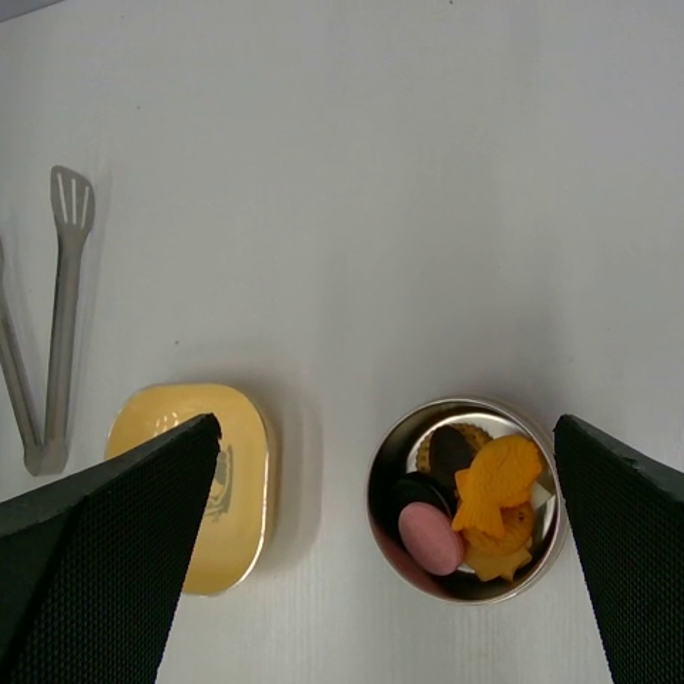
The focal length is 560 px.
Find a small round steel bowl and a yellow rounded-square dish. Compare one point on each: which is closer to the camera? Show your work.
Small round steel bowl: pixel (394, 459), depth ~ 33.9 cm
Yellow rounded-square dish: pixel (232, 527), depth ~ 40.4 cm
Comparison: 33.9 < 40.4
Closer: small round steel bowl
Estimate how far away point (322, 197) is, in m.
0.43
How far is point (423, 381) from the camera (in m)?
0.38
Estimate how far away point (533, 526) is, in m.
0.31
